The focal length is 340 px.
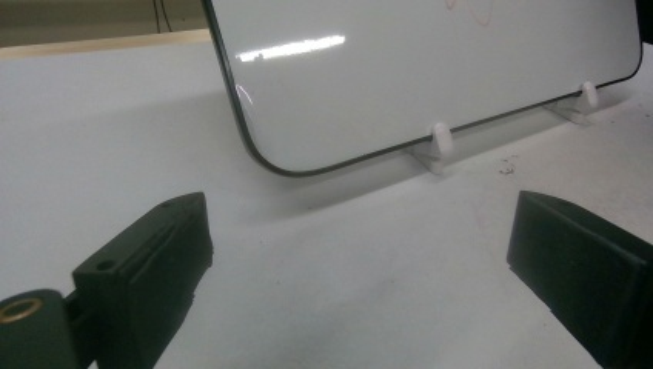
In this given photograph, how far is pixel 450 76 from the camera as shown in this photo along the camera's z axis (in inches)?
8.95

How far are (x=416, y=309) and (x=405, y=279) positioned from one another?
17 millimetres

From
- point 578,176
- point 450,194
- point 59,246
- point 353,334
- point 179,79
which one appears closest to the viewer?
point 353,334

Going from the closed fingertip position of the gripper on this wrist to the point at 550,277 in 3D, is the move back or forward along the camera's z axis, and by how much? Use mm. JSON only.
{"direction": "back", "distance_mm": 34}

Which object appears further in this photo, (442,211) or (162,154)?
(162,154)

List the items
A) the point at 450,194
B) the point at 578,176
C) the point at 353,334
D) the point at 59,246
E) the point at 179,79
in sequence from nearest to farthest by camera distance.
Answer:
the point at 353,334 < the point at 59,246 < the point at 450,194 < the point at 578,176 < the point at 179,79

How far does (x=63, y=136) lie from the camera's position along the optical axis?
0.241m

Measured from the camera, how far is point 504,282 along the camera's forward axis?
0.583ft

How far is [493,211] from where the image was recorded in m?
0.215

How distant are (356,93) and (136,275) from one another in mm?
165

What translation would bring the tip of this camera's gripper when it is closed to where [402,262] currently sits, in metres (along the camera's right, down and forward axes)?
(0.032, 0.035, 0.069)

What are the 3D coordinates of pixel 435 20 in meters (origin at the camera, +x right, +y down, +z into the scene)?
(0.072, -0.110, 0.222)

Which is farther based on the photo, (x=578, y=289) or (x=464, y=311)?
(x=464, y=311)

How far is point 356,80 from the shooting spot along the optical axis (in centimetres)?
20.0

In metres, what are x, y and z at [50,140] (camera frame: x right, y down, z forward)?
(-0.197, -0.031, 0.236)

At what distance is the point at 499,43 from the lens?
0.805 feet

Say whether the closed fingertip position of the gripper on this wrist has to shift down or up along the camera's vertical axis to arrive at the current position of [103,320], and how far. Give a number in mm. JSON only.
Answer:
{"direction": "down", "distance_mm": 17}

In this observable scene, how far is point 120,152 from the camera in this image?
0.761 feet

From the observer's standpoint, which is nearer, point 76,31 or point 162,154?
point 162,154

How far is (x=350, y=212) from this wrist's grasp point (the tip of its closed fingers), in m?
0.093

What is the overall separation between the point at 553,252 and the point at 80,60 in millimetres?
401

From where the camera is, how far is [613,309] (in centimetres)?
6.4

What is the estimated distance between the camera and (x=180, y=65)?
1.069 feet

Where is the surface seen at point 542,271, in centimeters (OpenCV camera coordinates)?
(5.3, 2.1, 8.2)

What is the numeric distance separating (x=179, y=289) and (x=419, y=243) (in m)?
0.146

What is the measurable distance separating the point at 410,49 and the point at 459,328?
16.5cm

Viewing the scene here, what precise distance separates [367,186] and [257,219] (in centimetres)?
7.5
